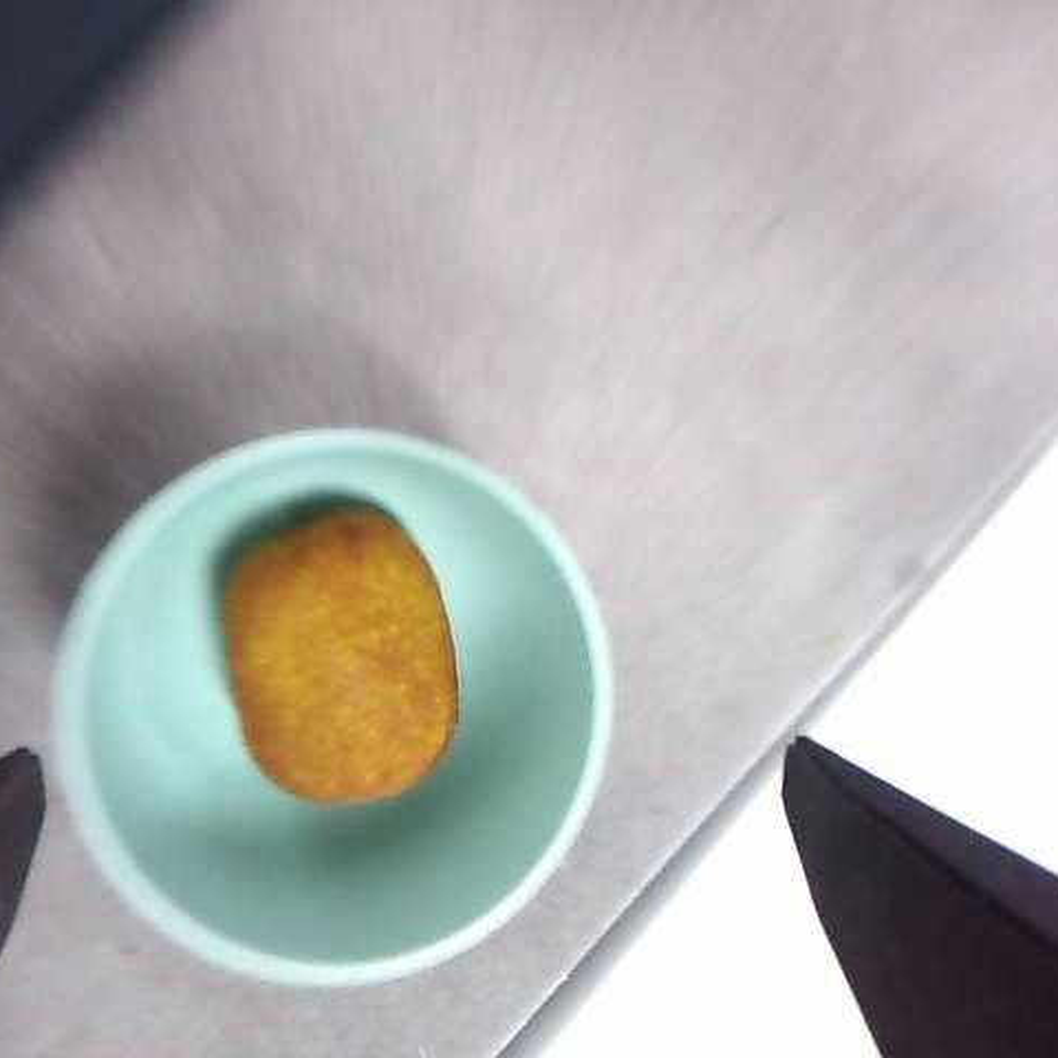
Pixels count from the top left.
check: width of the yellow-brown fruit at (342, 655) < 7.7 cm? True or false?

true

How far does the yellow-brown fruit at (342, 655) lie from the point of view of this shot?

23.1 cm

